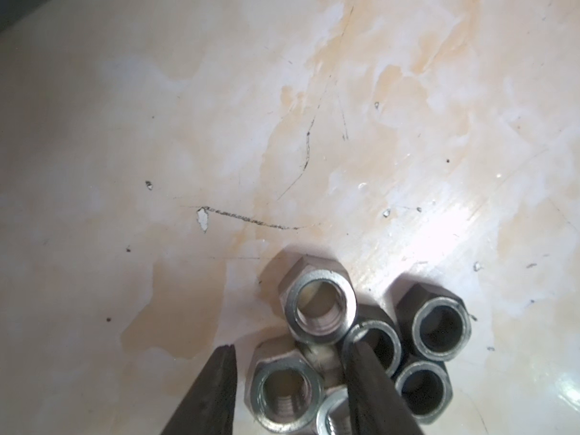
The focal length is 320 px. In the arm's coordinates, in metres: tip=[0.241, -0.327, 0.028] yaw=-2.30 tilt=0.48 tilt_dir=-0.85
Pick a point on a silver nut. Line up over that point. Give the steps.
Silver nut: pixel (317, 292)
Spot straight below the gripper: (283, 350)
Gap right in the picture ≈ 0.012 m
Gap up in the picture ≈ 0.015 m
Picture right, in the arm's axes = (cos(yaw), sin(yaw)) = (cos(-2.30), sin(-2.30)) = (-0.666, -0.746)
Picture up, in the arm's axes = (-sin(yaw), cos(yaw)) = (0.746, -0.666)
Move = gap right × picture right + gap up × picture up = 0.012 × (-0.666, -0.746) + 0.015 × (0.746, -0.666) = (0.003, -0.019) m
Target = tip + move = (0.241, -0.327) + (0.003, -0.019) = (0.244, -0.346) m
Length of the move = √(0.003² + (-0.019)²) = 0.019 m
Lined up already (within 0.02 m)? 0.019 < 0.02, so yes
